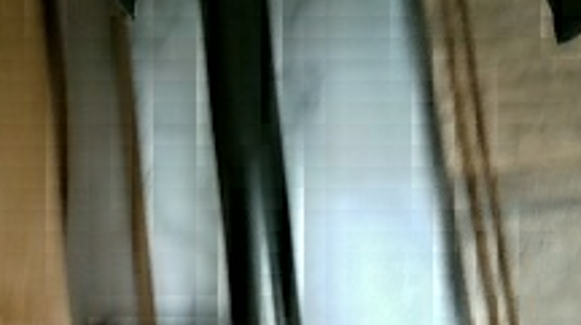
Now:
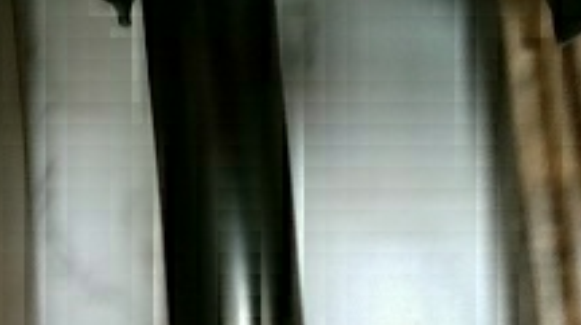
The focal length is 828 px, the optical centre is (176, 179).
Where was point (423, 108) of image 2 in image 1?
[393, 123]
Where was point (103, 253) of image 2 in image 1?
[190, 217]
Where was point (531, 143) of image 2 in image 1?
[453, 151]
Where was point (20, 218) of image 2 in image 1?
[140, 195]
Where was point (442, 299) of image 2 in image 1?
[405, 242]
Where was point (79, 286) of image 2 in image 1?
[175, 237]
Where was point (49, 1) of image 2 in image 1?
[153, 56]
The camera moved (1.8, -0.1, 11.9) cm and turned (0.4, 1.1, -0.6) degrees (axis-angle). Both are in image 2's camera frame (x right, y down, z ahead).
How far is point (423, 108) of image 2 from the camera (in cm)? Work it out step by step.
Same point in image 1: (393, 123)
Lens distortion: small
Without the rotation = (393, 123) rotated by (-0.4, -1.1, 0.6) degrees = (377, 131)
Disparity in x = 377 - 423 = -46 px
Pixels from centre = 377 - 176 = 201 px
Depth = (focal length · move right - pixels from centre · move ahead) / disparity = (828 · 1.8 - 201 · 11.9) / (-46) = (1490.4 - 2391.9) / (-46) = -901.5 / (-46) = 19.6 cm
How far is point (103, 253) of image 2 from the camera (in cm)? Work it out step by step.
Same point in image 1: (190, 217)
Lens distortion: small
Without the rotation = (190, 217) rotated by (-0.4, -1.1, 0.6) degrees = (174, 223)
Disparity in x = 174 - 103 = 71 px
Pixels from centre = 174 - 176 = -2 px
Depth = (focal length · move right - pixels from centre · move ahead) / disparity = (828 · 1.8 - (-2) · 11.9) / 71 = (1490.4 - (-23.8)) / 71 = 1514.2 / 71 = 21.3 cm
